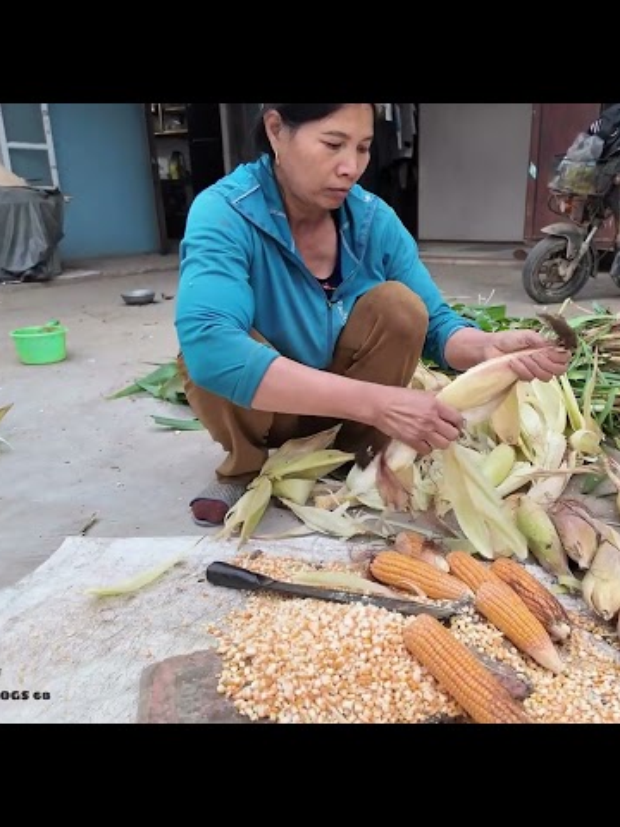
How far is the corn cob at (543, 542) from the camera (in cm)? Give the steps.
Opposite edges: (522, 496), (560, 578)
True span ≈ 22.9 cm
Span in pixels = sqrt((560 - 522)^2 + (578 - 496)^2) = 90 px
Focal length ≈ 680 px
Depth = focal length * true span / span in pixels = 680 * 22.9 / 90 = 173.0 cm
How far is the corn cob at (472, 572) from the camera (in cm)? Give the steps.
Opposite edges: (456, 550), (498, 586)
True span ≈ 12.3 cm
Span in pixels = sqrt((498 - 456)^2 + (586 - 550)^2) = 55 px
Depth = focal length * true span / span in pixels = 680 * 12.3 / 55 = 152.1 cm
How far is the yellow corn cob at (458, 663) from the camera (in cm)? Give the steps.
Opposite edges: (414, 618), (511, 723)
True span ≈ 25.2 cm
Span in pixels = sqrt((511 - 414)^2 + (723 - 618)^2) = 143 px
Depth = focal length * true span / span in pixels = 680 * 25.2 / 143 = 119.8 cm
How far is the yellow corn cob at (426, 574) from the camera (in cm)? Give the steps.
Opposite edges: (370, 561), (469, 595)
True span ≈ 23.4 cm
Span in pixels = sqrt((469 - 370)^2 + (595 - 561)^2) = 105 px
Depth = focal length * true span / span in pixels = 680 * 23.4 / 105 = 151.5 cm
